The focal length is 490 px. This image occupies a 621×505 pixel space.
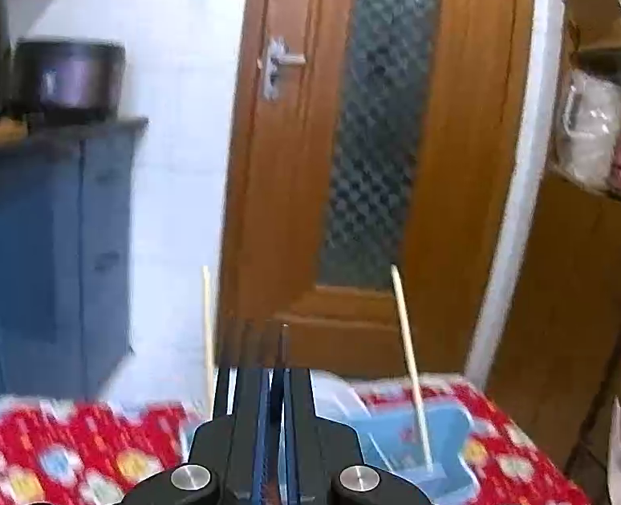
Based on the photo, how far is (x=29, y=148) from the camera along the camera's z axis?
0.772 m

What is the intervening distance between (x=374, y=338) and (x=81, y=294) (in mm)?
926

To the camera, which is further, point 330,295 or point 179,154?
point 330,295

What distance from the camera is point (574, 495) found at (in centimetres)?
41.6

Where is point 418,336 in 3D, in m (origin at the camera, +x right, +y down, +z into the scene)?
(0.364, 0.282, 1.625)

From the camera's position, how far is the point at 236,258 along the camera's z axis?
4.992 ft

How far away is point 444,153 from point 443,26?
393 millimetres

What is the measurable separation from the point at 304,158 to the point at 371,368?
73.1 cm

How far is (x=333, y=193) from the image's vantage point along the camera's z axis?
4.863 ft

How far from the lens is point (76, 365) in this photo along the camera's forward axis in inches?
45.04

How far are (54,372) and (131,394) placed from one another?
46.3cm

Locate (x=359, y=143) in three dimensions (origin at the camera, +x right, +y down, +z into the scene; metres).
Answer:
(0.146, -0.323, 1.443)

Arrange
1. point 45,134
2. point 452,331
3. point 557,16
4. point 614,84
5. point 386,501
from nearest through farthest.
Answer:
1. point 386,501
2. point 45,134
3. point 614,84
4. point 557,16
5. point 452,331

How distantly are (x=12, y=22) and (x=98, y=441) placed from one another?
146.9 cm

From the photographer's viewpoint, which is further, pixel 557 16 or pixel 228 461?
pixel 557 16

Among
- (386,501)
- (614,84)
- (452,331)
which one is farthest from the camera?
(452,331)

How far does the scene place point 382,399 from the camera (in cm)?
54.9

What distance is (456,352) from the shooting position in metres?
1.647

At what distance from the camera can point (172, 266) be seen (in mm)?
1556

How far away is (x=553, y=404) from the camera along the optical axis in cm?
112.8

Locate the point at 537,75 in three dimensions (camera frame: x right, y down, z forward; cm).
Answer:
(72.6, -55.3, 138.0)

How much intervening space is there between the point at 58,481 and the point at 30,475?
2.9cm

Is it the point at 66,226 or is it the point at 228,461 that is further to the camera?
the point at 66,226
